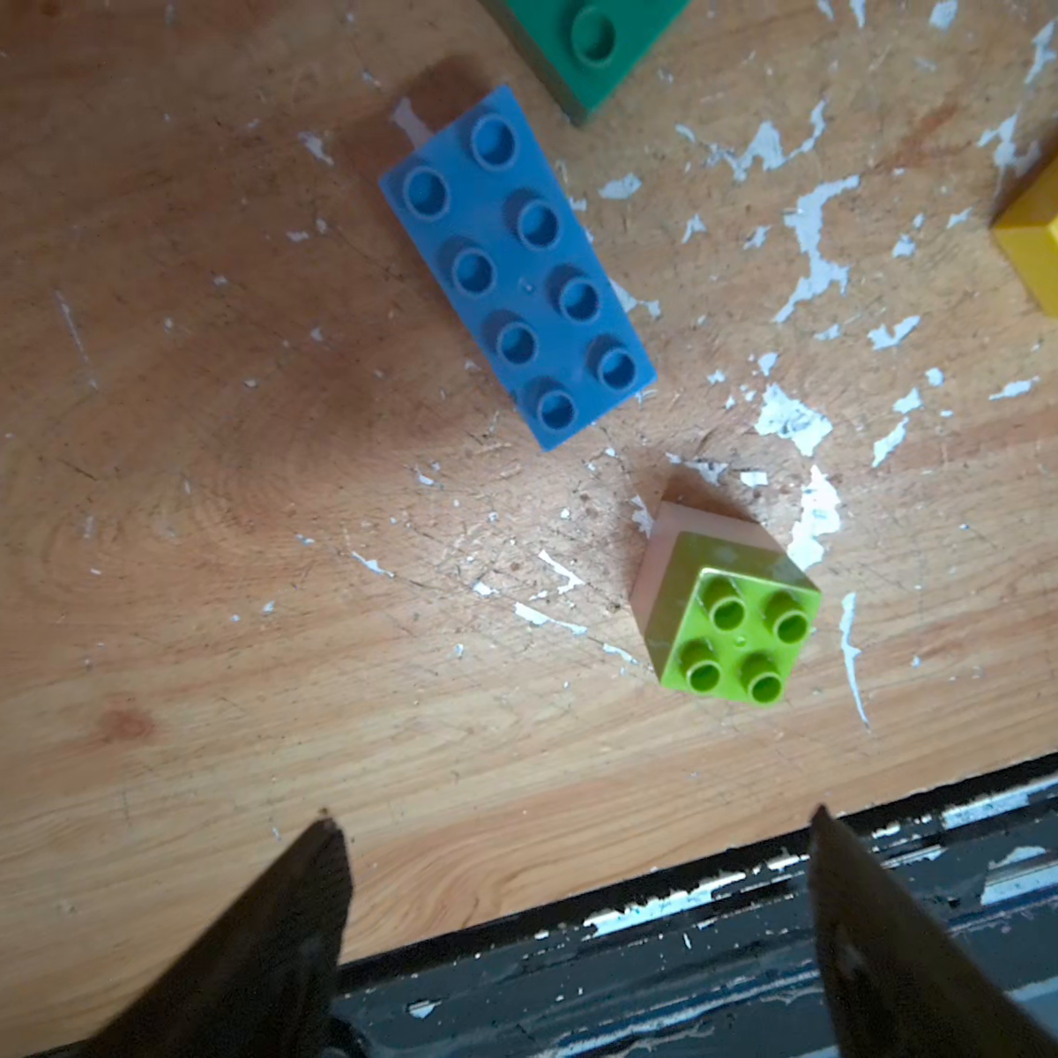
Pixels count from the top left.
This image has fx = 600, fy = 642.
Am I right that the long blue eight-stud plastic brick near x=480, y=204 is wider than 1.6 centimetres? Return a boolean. true
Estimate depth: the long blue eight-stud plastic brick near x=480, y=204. about 12.1 centimetres
